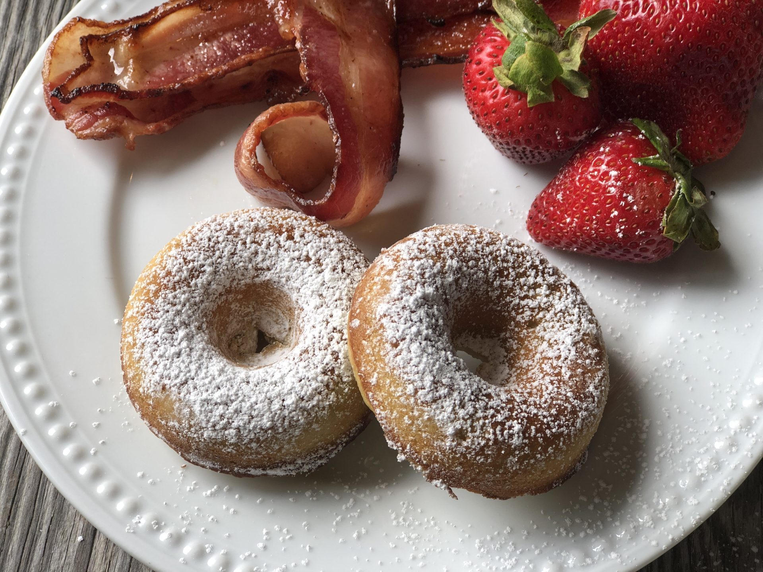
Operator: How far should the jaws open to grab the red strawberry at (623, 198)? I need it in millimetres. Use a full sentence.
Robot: The estimated width of the red strawberry at (623, 198) is 37 mm.
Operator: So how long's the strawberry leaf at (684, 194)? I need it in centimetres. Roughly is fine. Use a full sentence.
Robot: Lengthwise, the strawberry leaf at (684, 194) comes in at around 4 cm.
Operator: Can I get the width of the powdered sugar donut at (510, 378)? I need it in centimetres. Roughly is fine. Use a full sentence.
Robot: Edge to edge, the powdered sugar donut at (510, 378) spans 7 cm.
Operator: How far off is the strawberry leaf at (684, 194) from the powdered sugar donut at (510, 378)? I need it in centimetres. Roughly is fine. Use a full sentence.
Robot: In the real scene, the powdered sugar donut at (510, 378) and the strawberry leaf at (684, 194) are separated by 7 cm, point to point.
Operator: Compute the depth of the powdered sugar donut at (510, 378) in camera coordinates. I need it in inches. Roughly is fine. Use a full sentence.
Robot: Looking through the camera, the powdered sugar donut at (510, 378) is about 9 in away.
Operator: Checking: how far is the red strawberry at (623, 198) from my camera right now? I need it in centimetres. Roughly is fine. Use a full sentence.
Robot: The red strawberry at (623, 198) appears at a camera distance of 25 cm.
